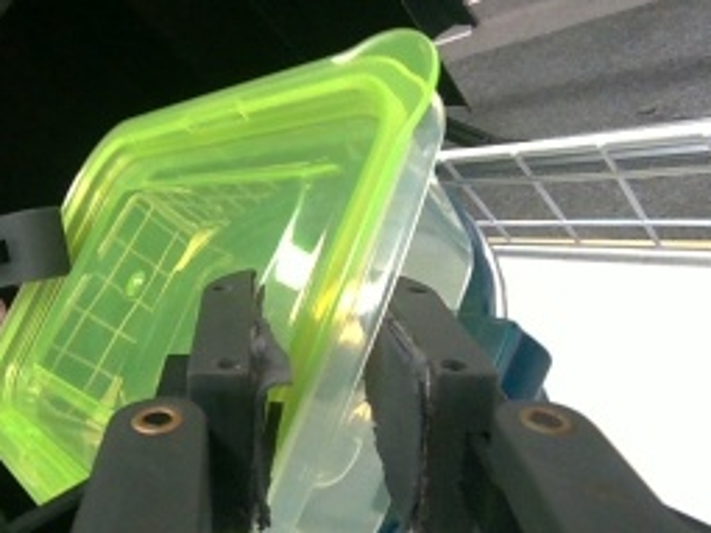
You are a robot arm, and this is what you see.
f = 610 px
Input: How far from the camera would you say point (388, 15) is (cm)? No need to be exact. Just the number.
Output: 132
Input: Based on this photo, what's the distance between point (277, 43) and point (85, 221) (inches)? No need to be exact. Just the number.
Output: 53
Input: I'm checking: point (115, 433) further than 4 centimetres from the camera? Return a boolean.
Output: True
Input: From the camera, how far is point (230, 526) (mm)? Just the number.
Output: 78
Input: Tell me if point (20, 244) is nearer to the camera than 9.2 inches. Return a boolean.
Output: True
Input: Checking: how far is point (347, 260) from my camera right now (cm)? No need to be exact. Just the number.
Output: 9
